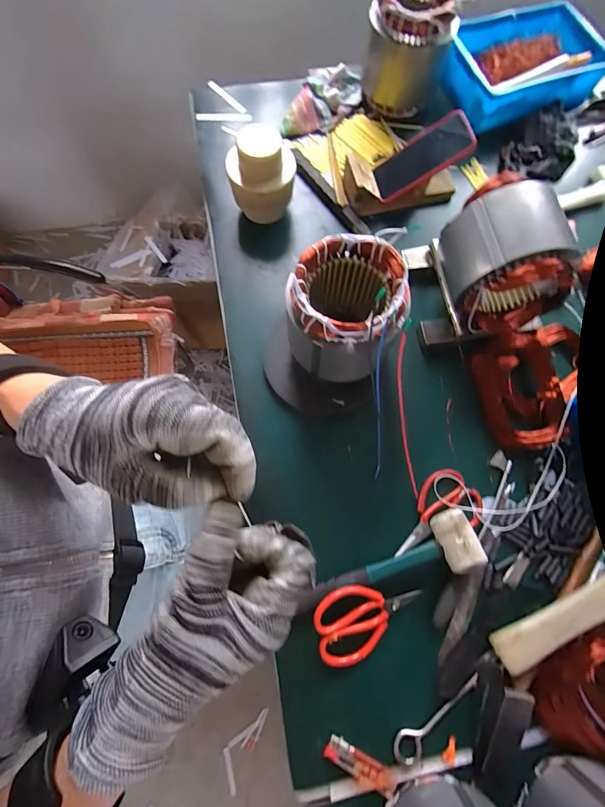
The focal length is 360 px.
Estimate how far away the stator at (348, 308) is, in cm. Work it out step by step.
Endpoints: (348, 233), (348, 383)
True size ≈ 20.7 cm
Apparent size = 383 - 233 = 150 px
Depth = focal length · true size / apparent size = 360 · 20.7 / 150 = 49.7 cm
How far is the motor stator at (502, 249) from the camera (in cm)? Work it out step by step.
Endpoints: (440, 285), (575, 235)
True size ≈ 20.2 cm
Apparent size = √((575 - 440)² + (285 - 235)²) = 144 px
Depth = focal length · true size / apparent size = 360 · 20.2 / 144 = 50.5 cm
